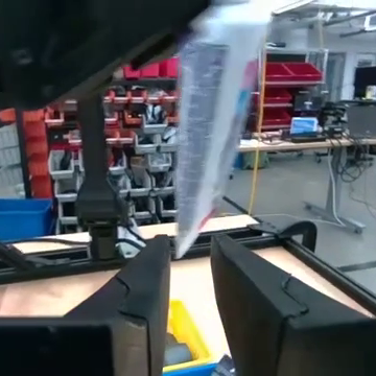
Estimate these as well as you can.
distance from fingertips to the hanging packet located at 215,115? My estimate: 4.2 cm.
